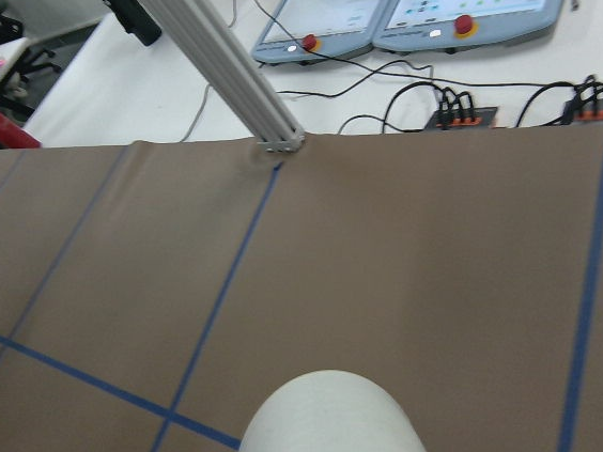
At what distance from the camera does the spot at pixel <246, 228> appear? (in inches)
26.4in.
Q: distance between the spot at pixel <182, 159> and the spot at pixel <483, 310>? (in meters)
0.557m.
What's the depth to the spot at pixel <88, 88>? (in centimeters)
145.8cm.
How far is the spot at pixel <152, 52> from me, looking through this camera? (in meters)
1.368m.
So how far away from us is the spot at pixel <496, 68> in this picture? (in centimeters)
73.5cm.
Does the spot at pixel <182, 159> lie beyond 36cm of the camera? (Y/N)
Y.
